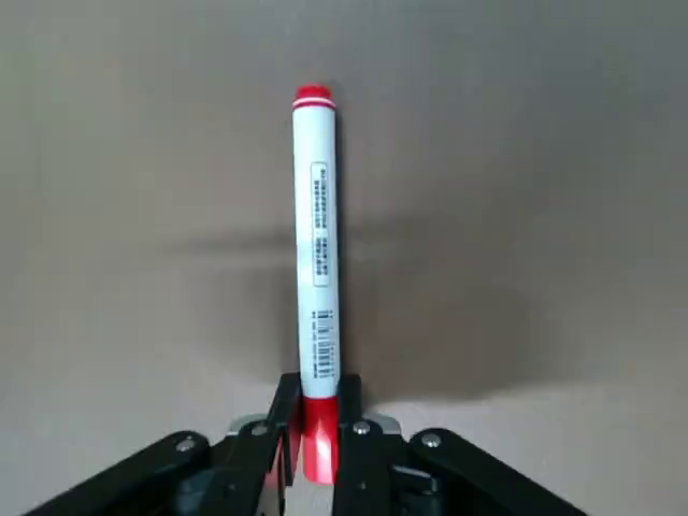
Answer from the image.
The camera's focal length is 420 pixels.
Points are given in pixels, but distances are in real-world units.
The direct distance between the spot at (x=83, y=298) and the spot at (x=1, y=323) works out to 43mm.
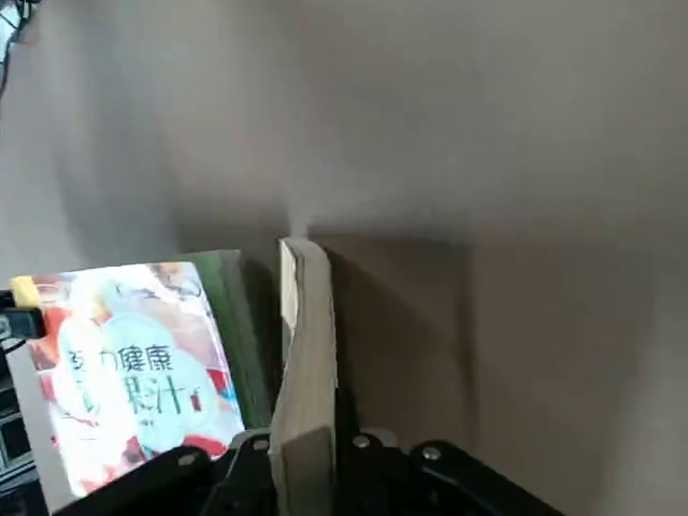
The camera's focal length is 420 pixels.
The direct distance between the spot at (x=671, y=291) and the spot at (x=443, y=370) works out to 96mm.
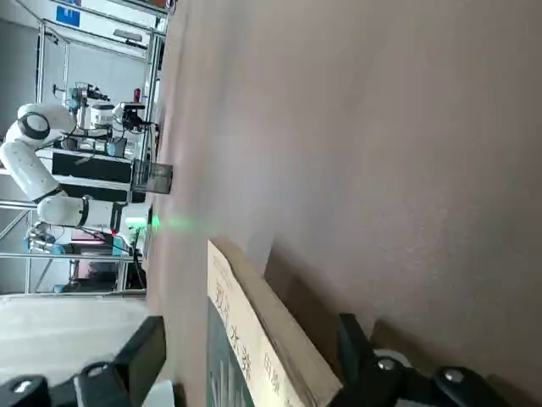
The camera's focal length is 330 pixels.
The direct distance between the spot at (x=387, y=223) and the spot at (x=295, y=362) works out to 69mm.
